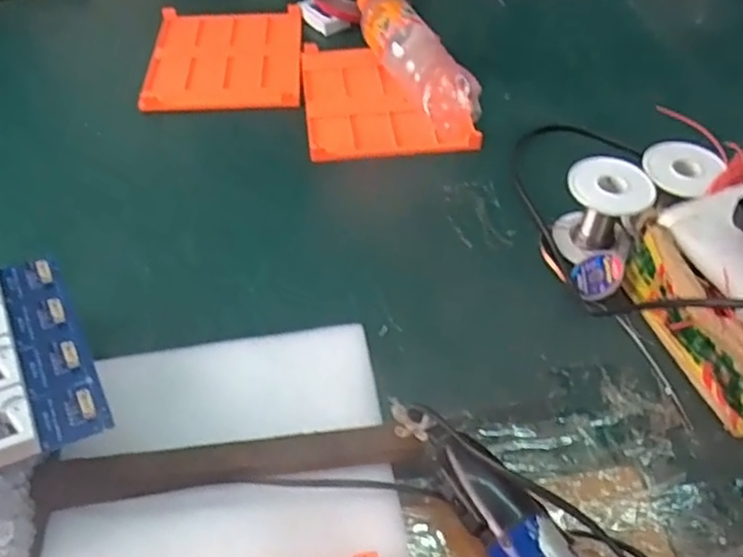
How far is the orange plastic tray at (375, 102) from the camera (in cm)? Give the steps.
Opposite edges: (307, 135), (482, 135)
True size ≈ 18.6 cm
Size in pixels = 482 − 307 = 175 px
Focal length ≈ 660 px
Distance from the camera = focal length × true size ÷ size in pixels = 660 × 18.6 ÷ 175 = 70.1 cm
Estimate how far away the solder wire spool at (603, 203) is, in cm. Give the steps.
Opposite edges: (583, 158), (583, 260)
True size ≈ 8.4 cm
Size in pixels = 260 − 158 = 102 px
Distance from the camera = focal length × true size ÷ size in pixels = 660 × 8.4 ÷ 102 = 54.4 cm
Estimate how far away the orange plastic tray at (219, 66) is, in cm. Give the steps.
Opposite edges: (149, 61), (300, 60)
True size ≈ 17.1 cm
Size in pixels = √((300 − 149)² + (61 − 60)²) = 151 px
Distance from the camera = focal length × true size ÷ size in pixels = 660 × 17.1 ÷ 151 = 74.7 cm
